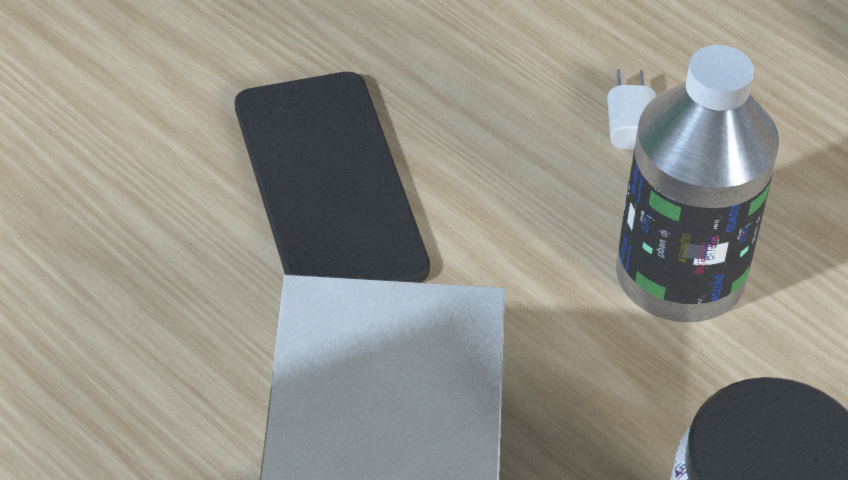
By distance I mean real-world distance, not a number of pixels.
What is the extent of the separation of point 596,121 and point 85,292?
0.295 metres

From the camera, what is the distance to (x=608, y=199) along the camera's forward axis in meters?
1.119

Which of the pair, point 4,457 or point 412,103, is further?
point 412,103

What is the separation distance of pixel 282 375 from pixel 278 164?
0.211 meters

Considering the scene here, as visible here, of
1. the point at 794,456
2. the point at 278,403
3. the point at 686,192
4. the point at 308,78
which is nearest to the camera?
the point at 794,456

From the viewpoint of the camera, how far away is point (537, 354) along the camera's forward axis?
105.2cm

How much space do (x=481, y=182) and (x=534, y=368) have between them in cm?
12.5

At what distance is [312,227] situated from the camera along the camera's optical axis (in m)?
1.089

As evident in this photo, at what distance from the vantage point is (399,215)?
109.7cm

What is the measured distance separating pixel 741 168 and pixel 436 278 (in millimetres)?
178

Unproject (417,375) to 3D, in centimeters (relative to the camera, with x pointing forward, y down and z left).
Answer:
(93.4, 6.0, 0.3)

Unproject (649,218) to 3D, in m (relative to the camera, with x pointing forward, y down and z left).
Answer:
(1.023, -0.010, -0.110)

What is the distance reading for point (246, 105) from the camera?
1.144m

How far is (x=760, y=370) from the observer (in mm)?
1050

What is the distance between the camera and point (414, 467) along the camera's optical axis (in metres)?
0.902

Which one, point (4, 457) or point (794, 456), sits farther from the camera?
point (4, 457)

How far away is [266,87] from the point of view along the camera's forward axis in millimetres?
1153

